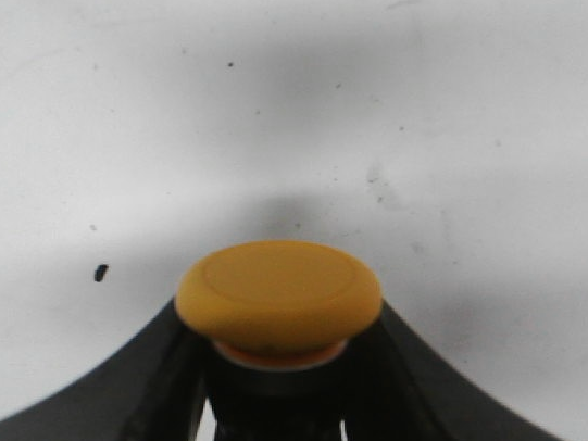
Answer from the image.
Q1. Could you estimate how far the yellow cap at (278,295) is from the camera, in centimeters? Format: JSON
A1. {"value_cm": 9.8}

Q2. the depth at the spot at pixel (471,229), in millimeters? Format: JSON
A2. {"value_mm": 160}

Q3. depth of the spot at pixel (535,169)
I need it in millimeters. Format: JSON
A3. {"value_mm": 156}

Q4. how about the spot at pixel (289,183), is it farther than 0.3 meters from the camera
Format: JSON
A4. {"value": false}

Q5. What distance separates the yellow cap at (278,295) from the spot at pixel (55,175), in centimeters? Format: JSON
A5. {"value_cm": 8.9}

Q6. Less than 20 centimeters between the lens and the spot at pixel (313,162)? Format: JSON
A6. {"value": true}

